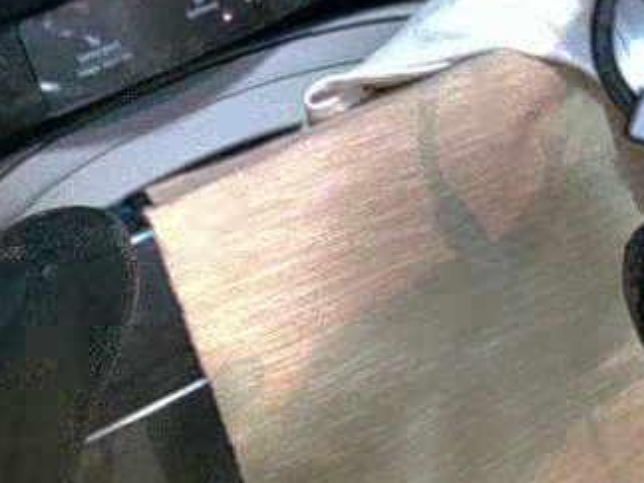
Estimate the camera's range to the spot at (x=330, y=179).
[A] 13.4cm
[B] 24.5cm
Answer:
B
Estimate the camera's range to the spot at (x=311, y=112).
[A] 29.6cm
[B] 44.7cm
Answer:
A
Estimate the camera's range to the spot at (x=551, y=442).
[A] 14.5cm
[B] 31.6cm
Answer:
B
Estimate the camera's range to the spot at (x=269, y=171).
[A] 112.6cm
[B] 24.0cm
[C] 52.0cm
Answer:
B
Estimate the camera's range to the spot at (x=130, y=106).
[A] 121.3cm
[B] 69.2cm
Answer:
B
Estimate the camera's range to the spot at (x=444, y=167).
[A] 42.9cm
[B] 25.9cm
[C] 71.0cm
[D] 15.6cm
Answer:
B
